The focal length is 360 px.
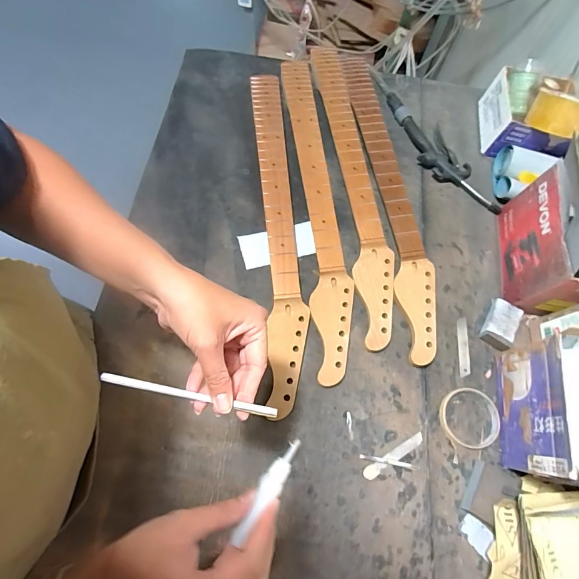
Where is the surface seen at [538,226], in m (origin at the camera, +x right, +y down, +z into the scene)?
(0.384, -0.098, 0.546)

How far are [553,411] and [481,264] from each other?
0.276 m

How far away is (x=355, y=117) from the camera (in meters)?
0.709

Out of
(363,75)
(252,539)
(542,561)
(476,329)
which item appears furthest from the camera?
(363,75)

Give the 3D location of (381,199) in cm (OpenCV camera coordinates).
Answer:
(16.7, -16.2, 64.6)

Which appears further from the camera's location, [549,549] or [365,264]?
[365,264]

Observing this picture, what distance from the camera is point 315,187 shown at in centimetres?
64.6

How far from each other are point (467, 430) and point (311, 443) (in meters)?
0.235

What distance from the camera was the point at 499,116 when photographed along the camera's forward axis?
0.674 metres

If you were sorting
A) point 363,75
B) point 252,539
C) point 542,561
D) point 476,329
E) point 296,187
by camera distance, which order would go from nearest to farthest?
point 252,539 < point 542,561 < point 476,329 < point 296,187 < point 363,75

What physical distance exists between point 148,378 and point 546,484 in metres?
0.580

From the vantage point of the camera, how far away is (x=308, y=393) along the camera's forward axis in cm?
54.8

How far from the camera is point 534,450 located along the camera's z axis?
1.493ft

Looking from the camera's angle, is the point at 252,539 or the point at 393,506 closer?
the point at 252,539

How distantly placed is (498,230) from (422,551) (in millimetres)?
532

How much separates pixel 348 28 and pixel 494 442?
68.94 inches

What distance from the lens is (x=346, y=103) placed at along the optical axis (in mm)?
719

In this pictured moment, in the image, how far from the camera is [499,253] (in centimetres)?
62.9

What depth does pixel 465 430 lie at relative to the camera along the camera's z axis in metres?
0.538

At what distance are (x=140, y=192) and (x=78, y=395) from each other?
0.432 metres

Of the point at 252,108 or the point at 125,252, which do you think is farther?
the point at 252,108

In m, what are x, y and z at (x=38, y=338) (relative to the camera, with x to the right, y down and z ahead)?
(-0.169, 0.033, 0.253)

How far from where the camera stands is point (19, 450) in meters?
0.245
